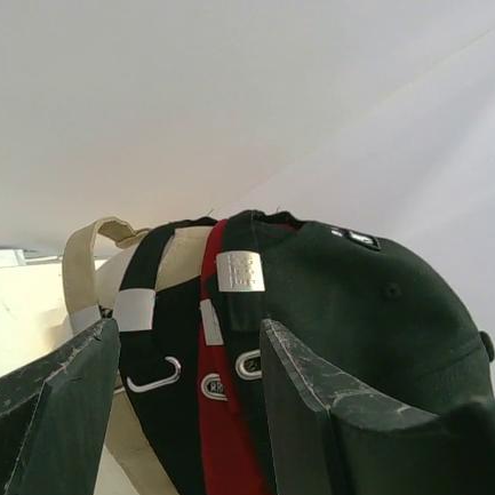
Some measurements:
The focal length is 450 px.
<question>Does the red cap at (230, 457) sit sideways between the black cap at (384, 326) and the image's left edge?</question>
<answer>Yes.</answer>
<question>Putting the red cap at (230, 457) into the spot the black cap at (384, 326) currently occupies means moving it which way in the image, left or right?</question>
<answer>Right.</answer>
